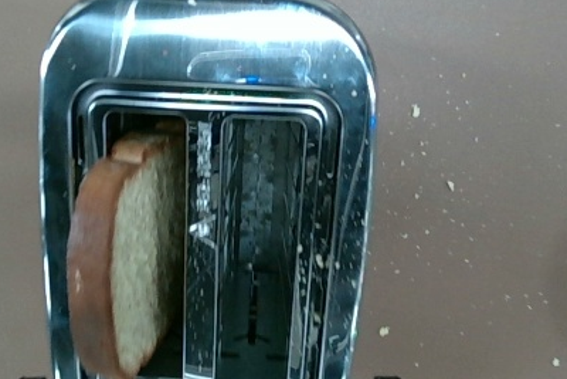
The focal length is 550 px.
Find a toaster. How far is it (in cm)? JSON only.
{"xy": [262, 67], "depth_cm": 23.0}
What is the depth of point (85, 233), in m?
0.213
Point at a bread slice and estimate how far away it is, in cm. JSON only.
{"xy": [126, 232], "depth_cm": 22.6}
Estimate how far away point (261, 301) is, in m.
0.278
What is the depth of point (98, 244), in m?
0.212
